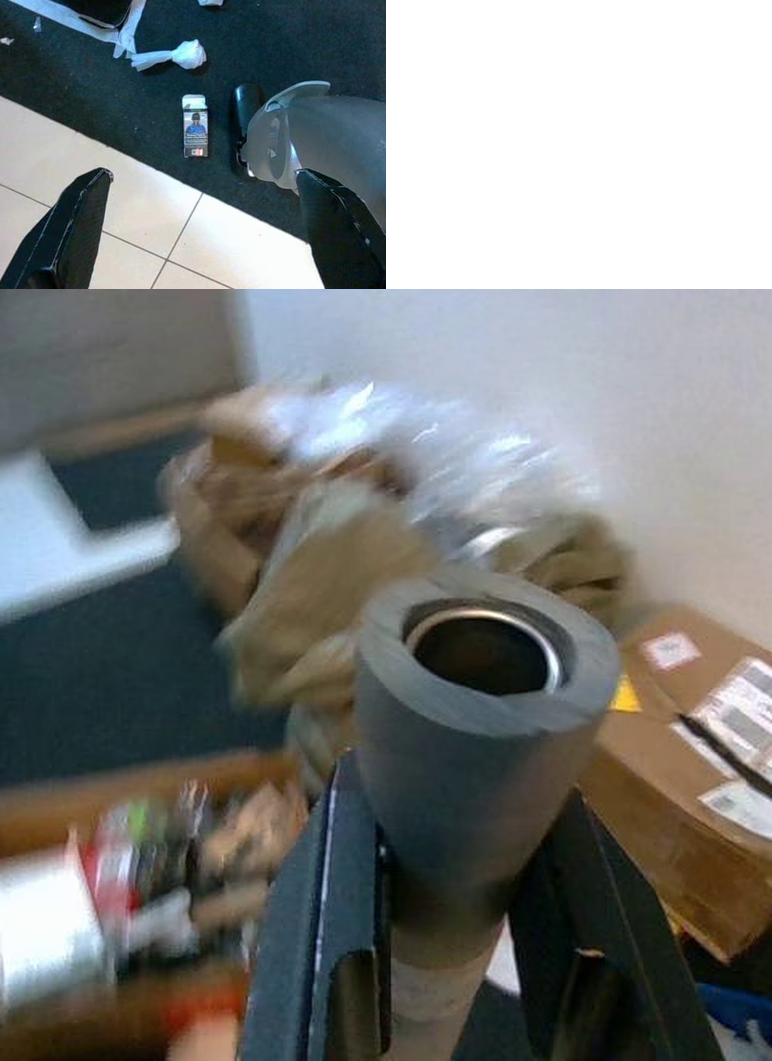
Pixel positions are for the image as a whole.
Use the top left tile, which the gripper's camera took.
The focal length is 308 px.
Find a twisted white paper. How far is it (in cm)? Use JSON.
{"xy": [185, 55], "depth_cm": 57.1}
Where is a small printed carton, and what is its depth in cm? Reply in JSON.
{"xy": [196, 126], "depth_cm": 60.0}
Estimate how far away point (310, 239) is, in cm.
10.0
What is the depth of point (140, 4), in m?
0.59
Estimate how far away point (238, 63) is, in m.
0.60
